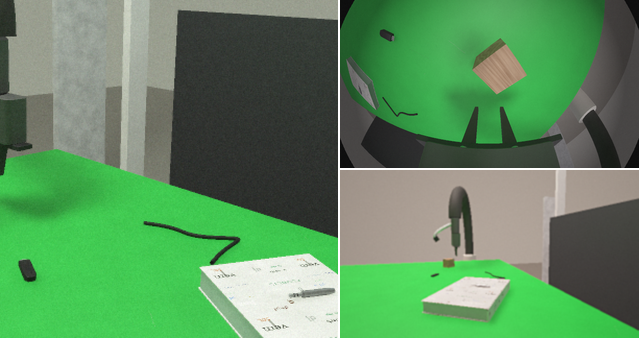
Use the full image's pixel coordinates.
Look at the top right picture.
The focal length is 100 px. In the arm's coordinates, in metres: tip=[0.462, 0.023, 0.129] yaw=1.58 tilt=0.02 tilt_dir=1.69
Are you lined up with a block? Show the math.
Block: at (498, 66)
Spot straight below the gripper: (488, 81)
Offset right in the image ~ 0.009 m
Offset up in the image ~ 0.041 m
Image right, in the arm's axes = (cos(yaw), sin(yaw)) = (cos(1.58), sin(1.58)) = (-0.009, 1.000)
Image up, in the arm's axes = (-sin(yaw), cos(yaw)) = (-1.000, -0.009)
Move = offset right * image right + offset up * image up = 0.009 * (-0.009, 1.000) + 0.041 * (-1.000, -0.009) = (-0.041, 0.009) m
Target = tip + move = (0.462, 0.023) + (-0.041, 0.009) = (0.421, 0.032) m
Length of the move = sqrt((-0.041)**2 + 0.009**2) = 0.042 m
Lined up (within 0.02 m)? 0.042 >= 0.02, so no
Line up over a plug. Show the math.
Plug: at (389, 37)
Spot straight below the gripper: (488, 81)
Offset right in the image ~ -0.156 m
Offset up in the image ~ 0.092 m
Image right, in the arm's axes = (cos(yaw), sin(yaw)) = (cos(1.58), sin(1.58)) = (-0.009, 1.000)
Image up, in the arm's axes = (-sin(yaw), cos(yaw)) = (-1.000, -0.009)
Move = offset right * image right + offset up * image up = -0.156 * (-0.009, 1.000) + 0.092 * (-1.000, -0.009) = (-0.091, -0.157) m
Target = tip + move = (0.462, 0.023) + (-0.091, -0.157) = (0.371, -0.134) m
Length of the move = sqrt((-0.091)**2 + (-0.157)**2) = 0.181 m
Lined up before the move (within 0.02 m)? 0.181 >= 0.02, so no
